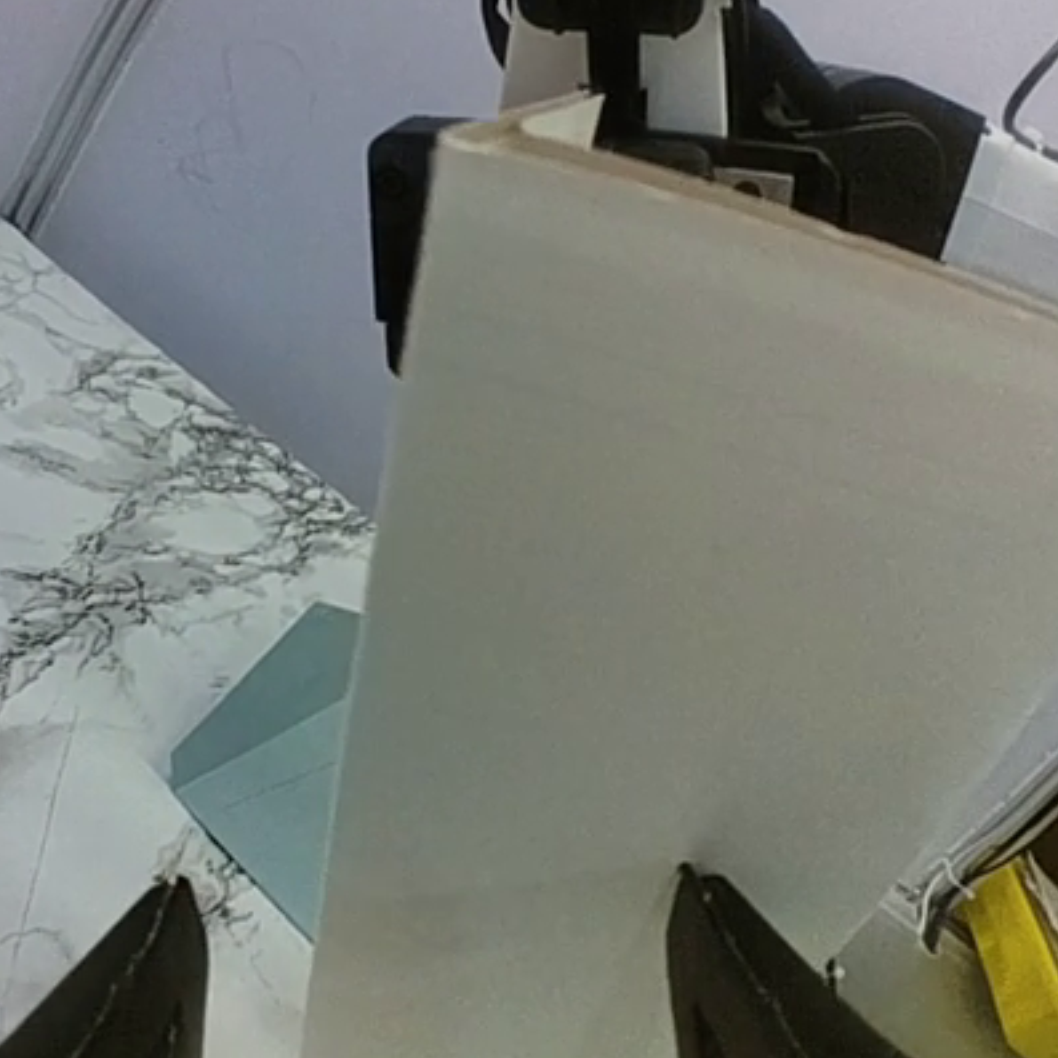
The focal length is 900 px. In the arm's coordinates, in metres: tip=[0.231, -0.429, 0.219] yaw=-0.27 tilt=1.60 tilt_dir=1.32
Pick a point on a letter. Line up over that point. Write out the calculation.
Letter: at (734, 606)
Spot straight below the gripper: (438, 929)
Offset right in the image ≈ 0.001 m
Offset up in the image ≈ 0.005 m
Image right, in the arm's axes = (cos(yaw), sin(yaw)) = (cos(-0.27), sin(-0.27)) = (0.964, -0.267)
Image up, in the arm's axes = (-sin(yaw), cos(yaw)) = (0.267, 0.964)
Move = offset right × image right + offset up × image up = 0.001 × (0.964, -0.267) + 0.005 × (0.267, 0.964) = (0.002, 0.005) m
Goal = tip + move = (0.231, -0.429) + (0.002, 0.005) = (0.233, -0.424) m
Distance to move = √(0.002² + 0.005²) = 0.005 m
Lined up before moving (within 0.02 m)? 0.005 < 0.02, so yes
